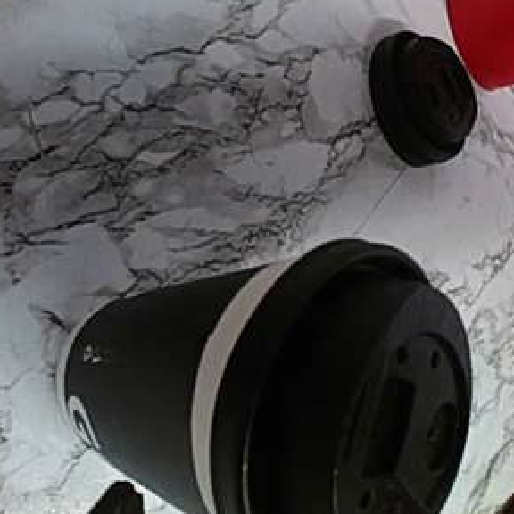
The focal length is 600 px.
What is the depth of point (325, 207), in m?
0.314
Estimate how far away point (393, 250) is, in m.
0.142
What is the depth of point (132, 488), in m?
0.089
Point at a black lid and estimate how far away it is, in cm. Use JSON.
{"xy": [425, 102], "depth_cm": 34.8}
